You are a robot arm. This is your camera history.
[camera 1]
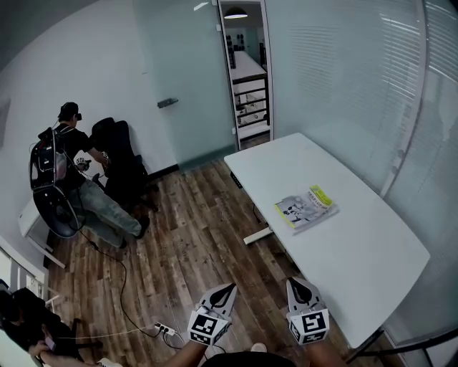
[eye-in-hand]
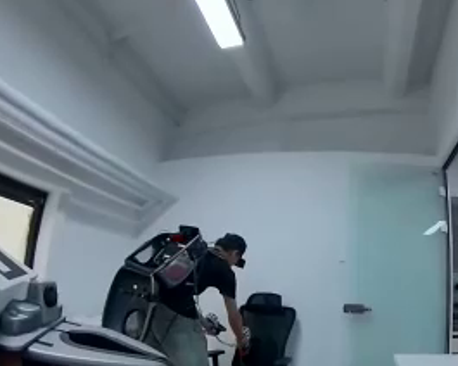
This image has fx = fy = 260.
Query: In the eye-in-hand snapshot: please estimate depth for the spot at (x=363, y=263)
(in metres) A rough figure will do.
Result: 1.8 m
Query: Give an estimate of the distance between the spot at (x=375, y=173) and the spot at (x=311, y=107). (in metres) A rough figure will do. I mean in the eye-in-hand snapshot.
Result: 1.1 m
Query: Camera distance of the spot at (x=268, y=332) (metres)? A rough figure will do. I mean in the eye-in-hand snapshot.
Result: 1.8 m
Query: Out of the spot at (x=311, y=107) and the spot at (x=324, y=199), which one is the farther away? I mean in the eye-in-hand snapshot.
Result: the spot at (x=311, y=107)
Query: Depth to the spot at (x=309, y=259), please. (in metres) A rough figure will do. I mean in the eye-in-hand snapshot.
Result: 2.1 m
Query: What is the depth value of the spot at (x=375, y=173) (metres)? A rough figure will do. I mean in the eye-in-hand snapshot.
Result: 2.1 m
